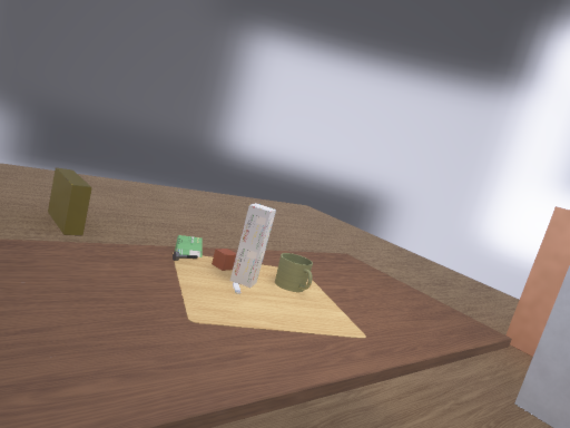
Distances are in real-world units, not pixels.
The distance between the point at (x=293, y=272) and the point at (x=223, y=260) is 18.3 cm.
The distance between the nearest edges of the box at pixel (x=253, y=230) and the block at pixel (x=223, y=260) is 3.9 cm.
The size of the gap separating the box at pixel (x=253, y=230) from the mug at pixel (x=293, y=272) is 5.6 cm.
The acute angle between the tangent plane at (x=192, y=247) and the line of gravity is 38 deg.
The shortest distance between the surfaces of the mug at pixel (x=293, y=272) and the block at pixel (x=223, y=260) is 10.9 cm.
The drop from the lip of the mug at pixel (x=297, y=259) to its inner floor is 7.1 cm.
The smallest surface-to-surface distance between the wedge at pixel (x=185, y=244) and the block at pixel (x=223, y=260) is 5.0 cm.
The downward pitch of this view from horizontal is 10 deg.
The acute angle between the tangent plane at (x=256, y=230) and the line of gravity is 0 deg.
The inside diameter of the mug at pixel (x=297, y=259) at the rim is 8.1 cm.
